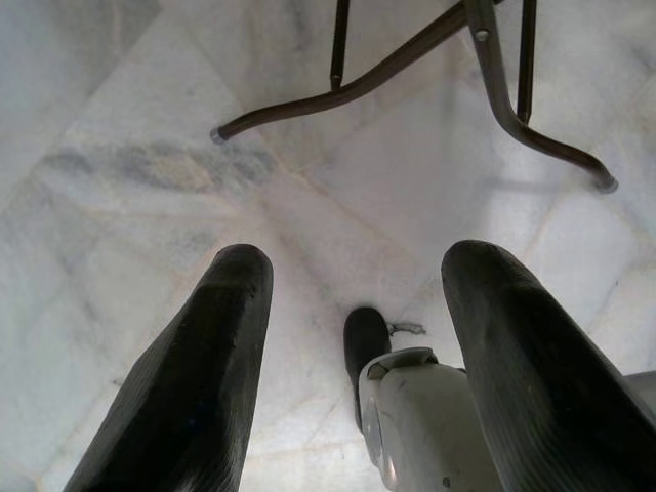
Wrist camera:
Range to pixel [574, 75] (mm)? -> 667mm.
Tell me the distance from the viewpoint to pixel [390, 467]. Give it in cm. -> 28.1cm from the camera.
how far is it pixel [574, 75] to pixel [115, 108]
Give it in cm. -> 74.4cm
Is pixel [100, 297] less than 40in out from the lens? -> Yes.
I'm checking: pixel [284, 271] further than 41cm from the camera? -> Yes.
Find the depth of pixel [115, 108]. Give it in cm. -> It's roughly 67.0cm from the lens.
